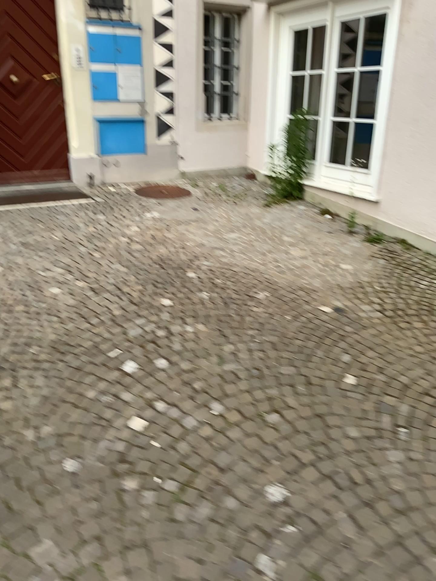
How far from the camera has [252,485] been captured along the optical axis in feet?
6.28

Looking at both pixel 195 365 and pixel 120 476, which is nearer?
pixel 120 476

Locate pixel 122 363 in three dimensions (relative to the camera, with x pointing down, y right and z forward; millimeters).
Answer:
(401, -519, 2617)

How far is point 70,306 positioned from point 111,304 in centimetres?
26

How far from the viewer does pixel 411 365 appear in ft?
8.95

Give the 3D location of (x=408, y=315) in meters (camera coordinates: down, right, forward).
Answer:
(0.18, 1.27, 3.25)

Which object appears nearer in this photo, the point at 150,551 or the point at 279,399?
the point at 150,551

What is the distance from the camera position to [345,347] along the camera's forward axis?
287 cm

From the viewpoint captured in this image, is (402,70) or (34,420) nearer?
(34,420)

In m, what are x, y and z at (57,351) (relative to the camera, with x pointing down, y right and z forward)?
(0.35, -0.90, 2.69)

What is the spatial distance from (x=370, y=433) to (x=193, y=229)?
2.83 meters

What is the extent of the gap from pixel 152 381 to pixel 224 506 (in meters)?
0.83

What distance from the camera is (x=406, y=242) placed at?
14.7ft

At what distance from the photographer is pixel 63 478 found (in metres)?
1.91

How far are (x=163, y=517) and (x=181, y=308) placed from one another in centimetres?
157

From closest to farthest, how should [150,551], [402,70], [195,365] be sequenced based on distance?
[150,551] → [195,365] → [402,70]

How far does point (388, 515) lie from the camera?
181cm

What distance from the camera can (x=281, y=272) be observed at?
3.79m

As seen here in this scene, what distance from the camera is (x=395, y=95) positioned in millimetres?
4297

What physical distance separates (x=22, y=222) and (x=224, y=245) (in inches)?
76.0

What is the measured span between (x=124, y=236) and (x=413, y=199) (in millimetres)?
2589

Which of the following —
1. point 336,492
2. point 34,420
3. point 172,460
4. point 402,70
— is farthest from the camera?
point 402,70

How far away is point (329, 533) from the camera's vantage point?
1733 mm
